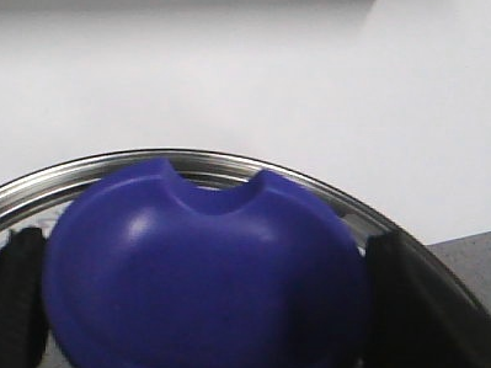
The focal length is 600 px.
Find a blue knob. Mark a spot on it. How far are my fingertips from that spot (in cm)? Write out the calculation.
Where the fingertips would meet: at (207, 274), depth ≈ 11.6 cm
Blue knob: at (204, 305), depth ≈ 11.6 cm
Forward = object depth - fingertip depth = 11.6 - 11.6 = 0.0 cm
Right of the fingertips ≈ -0.1 cm
Down from the fingertips ≈ 0.6 cm
Total distance = √(forward² + right² + down²) = √(0.0² + (-0.1)² + 0.6²) = 0.6 cm
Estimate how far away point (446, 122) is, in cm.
56.3
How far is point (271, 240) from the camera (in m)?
0.126
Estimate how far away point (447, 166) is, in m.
0.588
